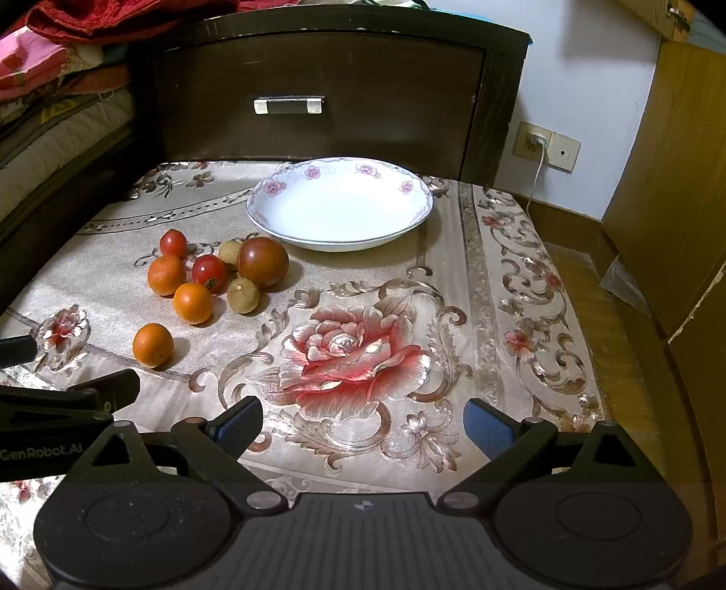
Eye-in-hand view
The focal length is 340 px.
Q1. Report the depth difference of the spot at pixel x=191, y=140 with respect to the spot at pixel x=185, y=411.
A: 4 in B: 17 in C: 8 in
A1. C: 8 in

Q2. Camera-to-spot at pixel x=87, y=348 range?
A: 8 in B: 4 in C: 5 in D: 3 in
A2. A: 8 in

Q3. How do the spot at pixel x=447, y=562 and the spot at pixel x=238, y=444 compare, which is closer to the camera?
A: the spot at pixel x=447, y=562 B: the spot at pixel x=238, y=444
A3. A: the spot at pixel x=447, y=562

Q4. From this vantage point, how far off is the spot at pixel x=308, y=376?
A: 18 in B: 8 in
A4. B: 8 in

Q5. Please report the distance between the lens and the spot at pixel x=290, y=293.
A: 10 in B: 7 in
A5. A: 10 in

